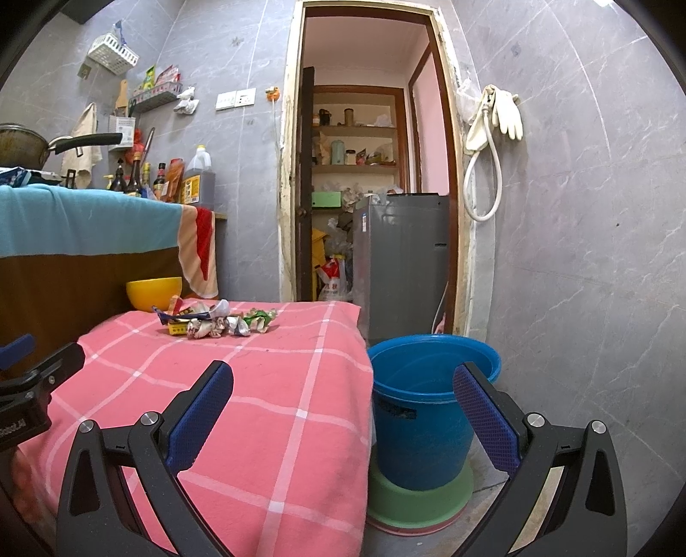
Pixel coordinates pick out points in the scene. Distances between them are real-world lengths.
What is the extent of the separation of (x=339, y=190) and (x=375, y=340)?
135.8 centimetres

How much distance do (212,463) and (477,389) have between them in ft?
0.592

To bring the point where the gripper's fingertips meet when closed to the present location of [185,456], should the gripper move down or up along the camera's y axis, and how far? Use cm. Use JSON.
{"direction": "down", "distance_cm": 1.8}

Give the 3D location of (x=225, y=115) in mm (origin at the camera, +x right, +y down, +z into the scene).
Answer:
(-465, -692, 828)

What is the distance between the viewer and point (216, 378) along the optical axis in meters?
0.091

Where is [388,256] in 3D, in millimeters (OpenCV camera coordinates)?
(242, -150, 1325)

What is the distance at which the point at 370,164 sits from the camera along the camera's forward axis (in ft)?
6.851

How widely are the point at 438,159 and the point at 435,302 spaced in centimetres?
95.0

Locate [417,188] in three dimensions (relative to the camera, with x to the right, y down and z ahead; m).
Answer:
(0.622, -0.788, 1.975)

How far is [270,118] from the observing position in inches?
33.33

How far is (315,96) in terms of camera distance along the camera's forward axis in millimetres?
1950

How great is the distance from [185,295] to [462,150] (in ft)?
3.714

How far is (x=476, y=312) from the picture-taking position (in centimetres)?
99.4

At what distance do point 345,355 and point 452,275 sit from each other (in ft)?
2.987

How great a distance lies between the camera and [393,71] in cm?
185.0

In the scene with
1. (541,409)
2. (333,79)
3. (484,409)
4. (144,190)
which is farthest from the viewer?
(333,79)

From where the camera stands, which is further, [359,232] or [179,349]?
[359,232]

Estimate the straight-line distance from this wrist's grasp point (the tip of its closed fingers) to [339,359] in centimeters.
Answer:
17.9

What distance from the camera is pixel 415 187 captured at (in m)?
1.997

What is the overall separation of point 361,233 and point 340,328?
117.3 centimetres

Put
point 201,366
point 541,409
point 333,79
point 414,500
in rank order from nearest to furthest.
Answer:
point 201,366, point 414,500, point 541,409, point 333,79

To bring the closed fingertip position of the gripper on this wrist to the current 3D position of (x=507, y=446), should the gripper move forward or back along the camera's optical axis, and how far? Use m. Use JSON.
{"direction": "back", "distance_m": 0.072}

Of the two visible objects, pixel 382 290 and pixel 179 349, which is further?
pixel 382 290

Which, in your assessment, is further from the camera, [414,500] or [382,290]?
[382,290]

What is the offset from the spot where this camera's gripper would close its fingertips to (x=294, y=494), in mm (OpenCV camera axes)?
(-32, 105, 6)

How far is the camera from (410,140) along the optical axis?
1.940 meters

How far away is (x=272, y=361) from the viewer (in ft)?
0.949
